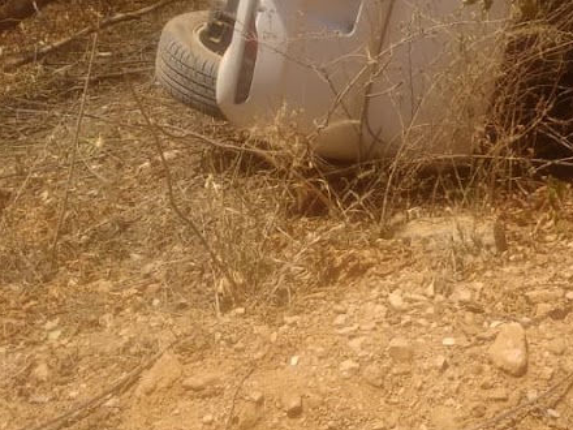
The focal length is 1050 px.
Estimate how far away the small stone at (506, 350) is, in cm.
277.3
